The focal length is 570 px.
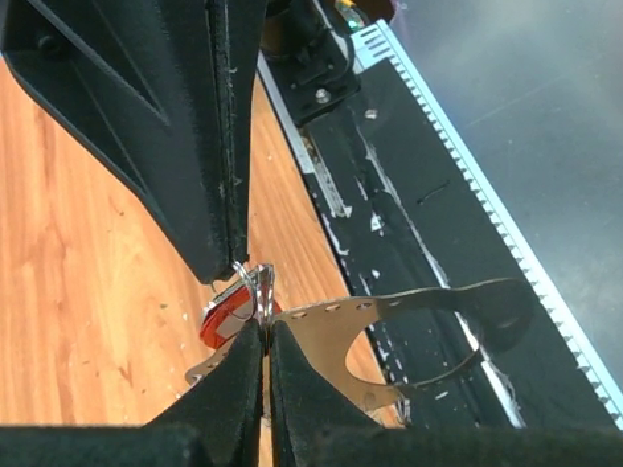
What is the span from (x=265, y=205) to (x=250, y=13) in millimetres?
391

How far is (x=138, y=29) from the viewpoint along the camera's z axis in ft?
0.391

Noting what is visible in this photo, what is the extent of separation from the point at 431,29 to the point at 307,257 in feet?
0.799

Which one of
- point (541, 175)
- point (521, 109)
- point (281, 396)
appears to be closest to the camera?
point (281, 396)

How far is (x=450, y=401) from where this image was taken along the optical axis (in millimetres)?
392

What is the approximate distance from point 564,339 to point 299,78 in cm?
32.4

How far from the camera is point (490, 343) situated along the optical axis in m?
0.400

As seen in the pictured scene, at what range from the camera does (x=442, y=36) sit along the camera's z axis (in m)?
0.531

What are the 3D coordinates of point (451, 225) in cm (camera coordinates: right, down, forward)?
(10.6, -0.5, 44.6)

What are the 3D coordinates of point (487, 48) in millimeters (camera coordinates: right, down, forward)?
(150, -159, 512)

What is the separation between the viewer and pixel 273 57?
558 millimetres

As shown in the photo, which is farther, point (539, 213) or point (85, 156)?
point (85, 156)

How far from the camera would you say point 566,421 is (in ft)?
1.193

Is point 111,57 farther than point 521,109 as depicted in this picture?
No

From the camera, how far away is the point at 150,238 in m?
0.532

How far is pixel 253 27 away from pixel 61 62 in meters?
0.055

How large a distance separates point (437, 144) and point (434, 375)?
0.619 feet

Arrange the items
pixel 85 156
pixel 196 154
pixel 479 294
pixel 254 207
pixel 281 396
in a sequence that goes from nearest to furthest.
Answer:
1. pixel 281 396
2. pixel 196 154
3. pixel 479 294
4. pixel 254 207
5. pixel 85 156

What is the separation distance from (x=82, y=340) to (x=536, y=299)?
38.0 centimetres

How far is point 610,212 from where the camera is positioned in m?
0.417

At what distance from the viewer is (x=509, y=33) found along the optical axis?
1.678 ft

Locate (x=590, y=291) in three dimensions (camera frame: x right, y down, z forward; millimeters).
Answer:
(187, 40, 397)

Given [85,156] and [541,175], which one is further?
[85,156]
